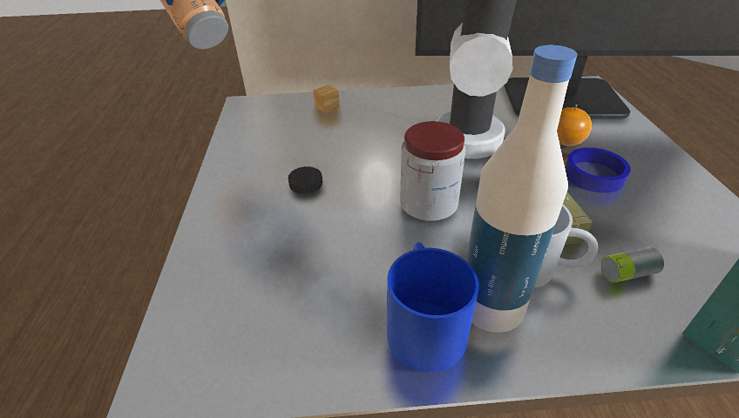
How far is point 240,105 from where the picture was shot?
0.923m

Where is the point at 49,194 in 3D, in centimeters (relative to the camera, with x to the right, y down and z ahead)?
(-164.3, -7.4, 225.2)

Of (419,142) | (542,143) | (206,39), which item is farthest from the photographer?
(206,39)

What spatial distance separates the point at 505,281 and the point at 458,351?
0.285ft

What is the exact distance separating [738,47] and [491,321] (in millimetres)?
780

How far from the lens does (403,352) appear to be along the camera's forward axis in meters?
0.451

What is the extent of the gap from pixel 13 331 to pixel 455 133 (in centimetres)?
185.0

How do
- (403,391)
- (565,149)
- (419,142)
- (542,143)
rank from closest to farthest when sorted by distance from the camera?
(542,143)
(403,391)
(419,142)
(565,149)

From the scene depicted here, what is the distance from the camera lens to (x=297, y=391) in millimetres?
444

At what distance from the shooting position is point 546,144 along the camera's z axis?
1.167 feet

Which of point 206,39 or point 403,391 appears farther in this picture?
point 206,39

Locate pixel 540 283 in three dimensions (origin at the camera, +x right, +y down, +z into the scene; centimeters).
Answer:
(20.8, 9.1, 53.4)

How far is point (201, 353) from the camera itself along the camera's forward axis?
0.478 meters

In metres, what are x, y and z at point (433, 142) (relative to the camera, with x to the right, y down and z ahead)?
(0.083, -0.087, 0.572)

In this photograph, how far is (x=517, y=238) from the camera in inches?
15.62

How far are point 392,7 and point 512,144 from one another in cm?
85.0

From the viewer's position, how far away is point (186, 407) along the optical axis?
1.423 feet

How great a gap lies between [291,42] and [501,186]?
90.7 cm

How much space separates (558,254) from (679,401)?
4.131ft

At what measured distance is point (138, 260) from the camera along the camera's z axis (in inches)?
74.04

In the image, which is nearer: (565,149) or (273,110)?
(565,149)

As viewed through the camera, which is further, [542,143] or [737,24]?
[737,24]

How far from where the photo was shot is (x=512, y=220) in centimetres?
38.6
